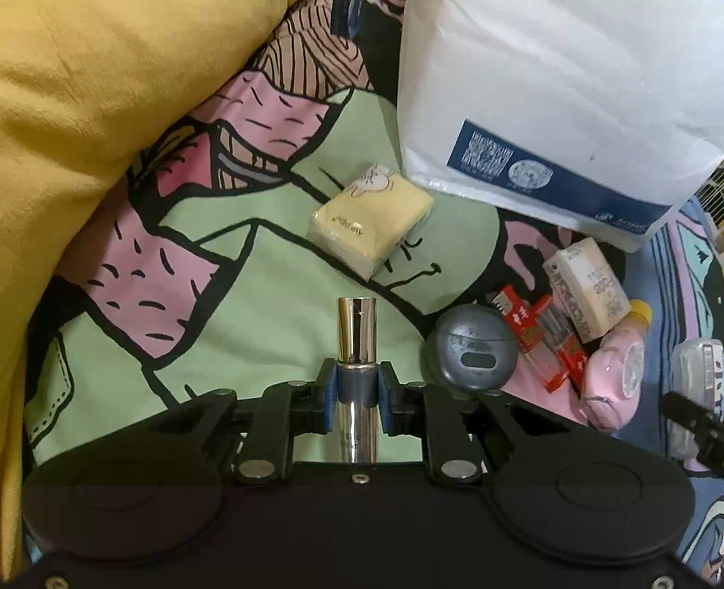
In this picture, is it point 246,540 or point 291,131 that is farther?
point 291,131

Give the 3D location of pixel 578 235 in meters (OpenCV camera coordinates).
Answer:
(0.197, -0.052, 0.266)

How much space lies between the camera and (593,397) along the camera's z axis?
19.4 centimetres

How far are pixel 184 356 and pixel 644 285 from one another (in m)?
0.39

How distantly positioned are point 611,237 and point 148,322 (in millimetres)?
380

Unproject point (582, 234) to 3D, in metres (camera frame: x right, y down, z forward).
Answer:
(0.203, -0.054, 0.267)

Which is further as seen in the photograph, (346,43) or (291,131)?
(346,43)

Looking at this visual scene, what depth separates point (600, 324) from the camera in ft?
0.69

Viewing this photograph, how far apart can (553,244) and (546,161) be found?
87 mm

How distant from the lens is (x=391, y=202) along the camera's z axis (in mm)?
224

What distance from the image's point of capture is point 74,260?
193 mm

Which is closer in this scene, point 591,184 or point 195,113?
point 591,184

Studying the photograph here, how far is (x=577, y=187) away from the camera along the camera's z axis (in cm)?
20.8

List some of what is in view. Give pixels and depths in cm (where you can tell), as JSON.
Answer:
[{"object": "grey round case", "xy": [471, 352], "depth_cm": 19.9}, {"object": "shiny silver tube", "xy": [355, 327], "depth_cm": 13.7}, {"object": "cartoon bedsheet", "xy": [252, 290], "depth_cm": 21.1}, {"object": "yellow blanket", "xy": [71, 110]}, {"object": "yellow cap", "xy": [641, 310], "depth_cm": 22.2}, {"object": "blue label", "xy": [570, 190], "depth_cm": 21.5}]

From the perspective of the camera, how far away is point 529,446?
65 millimetres

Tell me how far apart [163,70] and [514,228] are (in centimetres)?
29.0

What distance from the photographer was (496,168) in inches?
8.74

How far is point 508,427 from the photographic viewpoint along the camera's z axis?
2.91 inches
